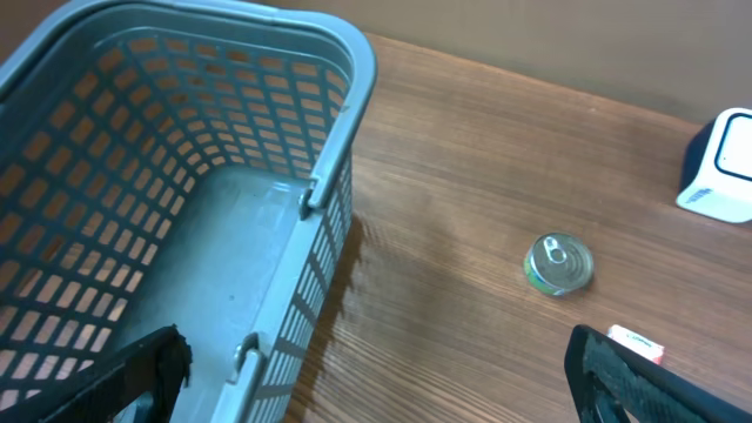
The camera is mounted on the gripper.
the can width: 8.0 cm
